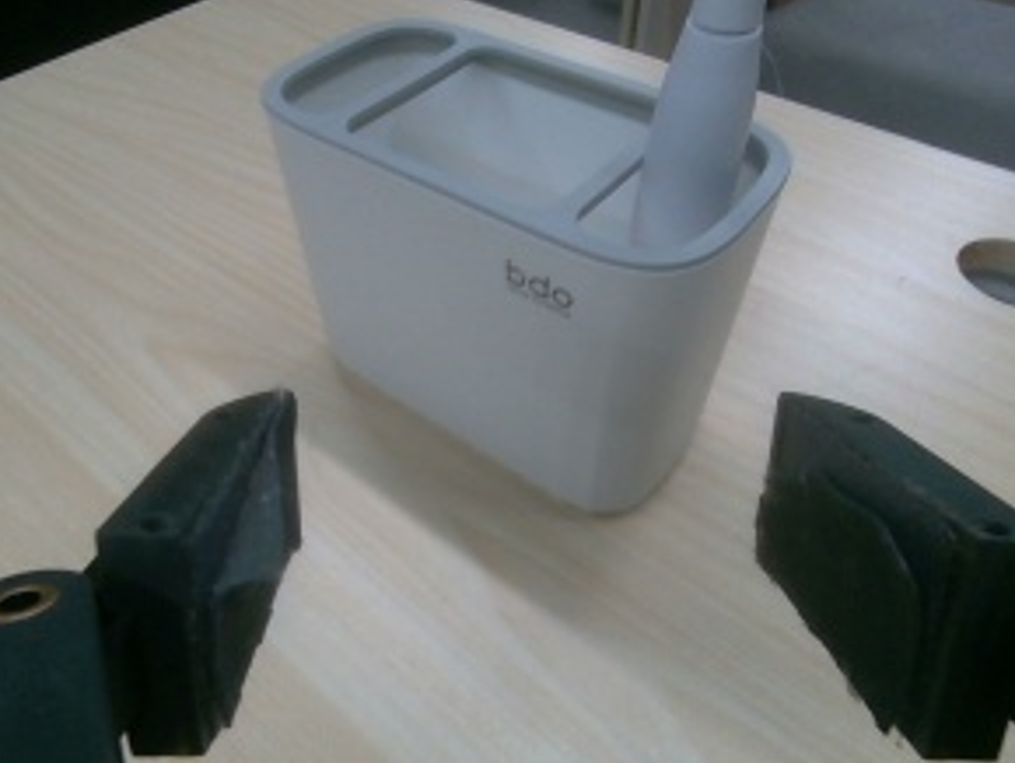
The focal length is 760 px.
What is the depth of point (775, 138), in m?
0.202
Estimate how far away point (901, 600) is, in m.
0.072
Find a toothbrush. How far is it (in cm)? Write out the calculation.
Location: (705, 99)
Edges: (659, 98), (751, 117)
Size in the image = sqrt((751 - 659)**2 + (117 - 98)**2) = 94 px
Real size ~ 2.2 cm
Distance = focal length * real size / size in the image = 760 * 2.2 / 94 = 17.8 cm
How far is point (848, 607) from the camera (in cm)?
8.0
